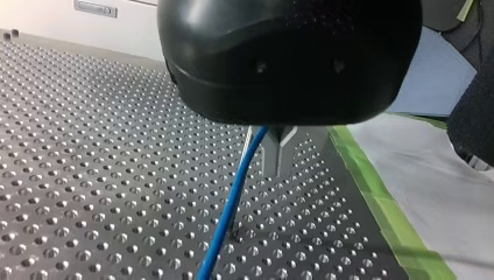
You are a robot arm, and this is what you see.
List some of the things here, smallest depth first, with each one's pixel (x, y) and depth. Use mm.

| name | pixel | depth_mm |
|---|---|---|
| green tape | [406, 244] | 337 |
| green tape | [435, 123] | 774 |

